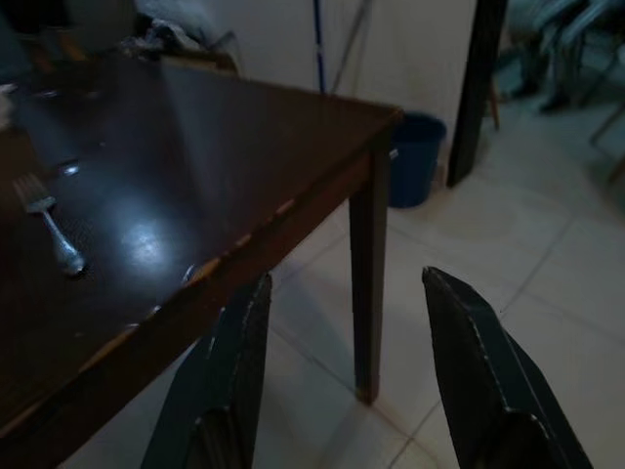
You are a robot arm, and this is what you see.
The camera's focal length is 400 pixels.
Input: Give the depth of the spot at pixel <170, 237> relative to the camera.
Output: Looks like 33.7 cm.
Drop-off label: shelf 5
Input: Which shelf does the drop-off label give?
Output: The label gives shelf 5.
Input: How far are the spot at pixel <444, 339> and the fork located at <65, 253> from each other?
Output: 33.4 cm or so.
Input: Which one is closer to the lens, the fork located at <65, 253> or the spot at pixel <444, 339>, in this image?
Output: The spot at pixel <444, 339> is nearer.
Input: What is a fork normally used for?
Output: A fork is normally used for picking up and eating food.
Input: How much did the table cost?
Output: I can't tell the table's price from the photo.
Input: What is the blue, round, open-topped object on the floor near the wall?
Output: It looks like a blue bucket or bin.
